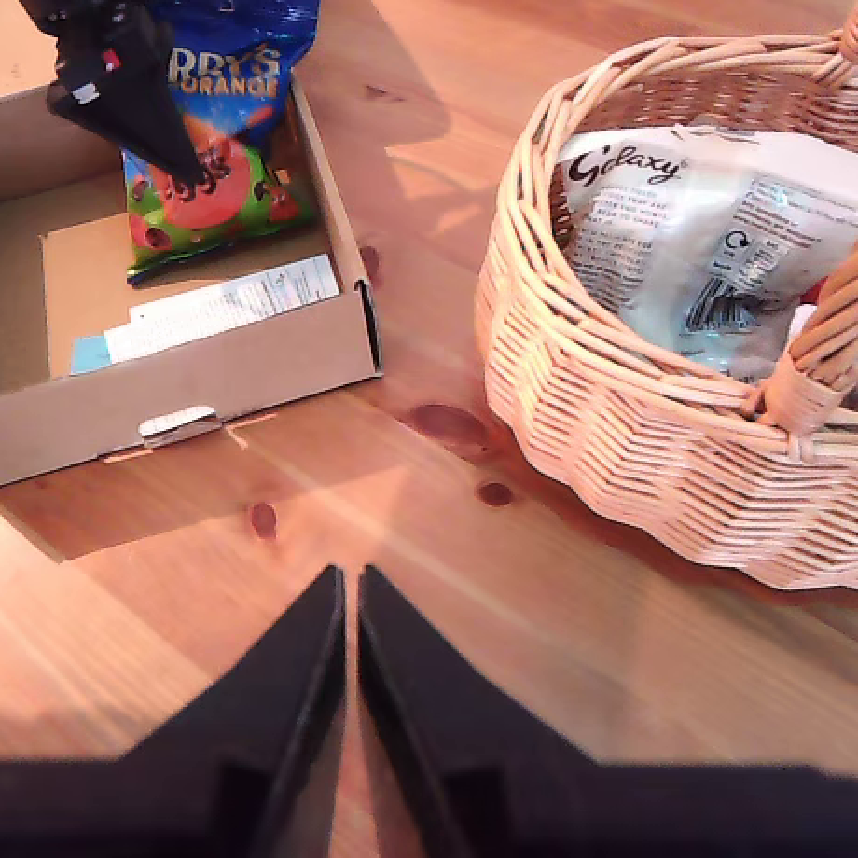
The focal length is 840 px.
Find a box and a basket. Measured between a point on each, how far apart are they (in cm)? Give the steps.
Box: pixel (19, 200), depth: about 50.3 cm
Basket: pixel (774, 484), depth: about 24.2 cm
Offset across the image: about 34.6 cm
Depth offset = 50.3 - 24.2 = 26.1 cm
Distance = sqrt(offset across the image^2 + depth offset^2) = sqrt(34.6^2 + 26.1^2) = 43.3 cm
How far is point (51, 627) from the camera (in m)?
0.35
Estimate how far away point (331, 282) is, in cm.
43.5
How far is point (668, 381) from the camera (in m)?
0.24
